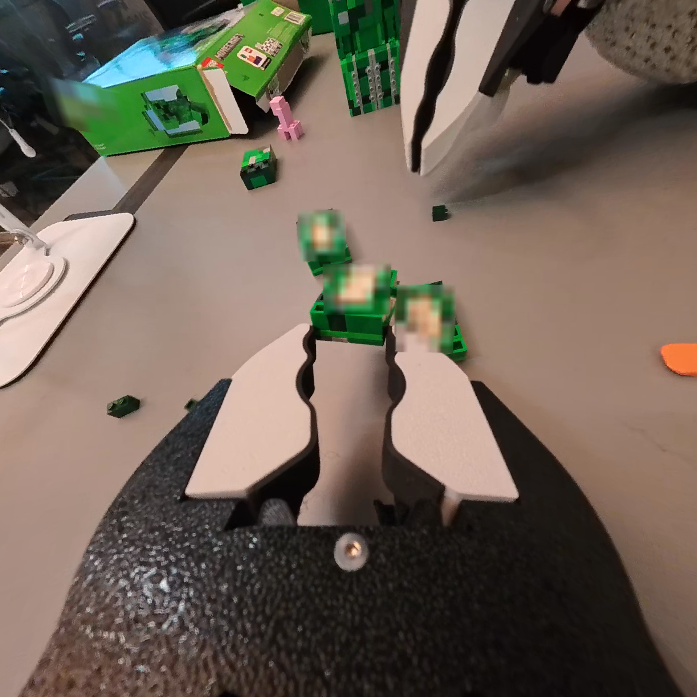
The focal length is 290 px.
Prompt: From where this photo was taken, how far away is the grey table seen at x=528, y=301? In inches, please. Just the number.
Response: 7

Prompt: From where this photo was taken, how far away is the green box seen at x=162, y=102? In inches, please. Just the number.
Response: 15

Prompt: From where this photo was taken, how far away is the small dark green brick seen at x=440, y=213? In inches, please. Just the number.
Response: 9

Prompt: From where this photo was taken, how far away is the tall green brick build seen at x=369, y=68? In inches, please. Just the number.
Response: 12

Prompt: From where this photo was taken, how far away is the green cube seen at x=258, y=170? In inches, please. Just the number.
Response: 12

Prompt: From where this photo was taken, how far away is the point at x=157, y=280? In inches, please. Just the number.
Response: 11

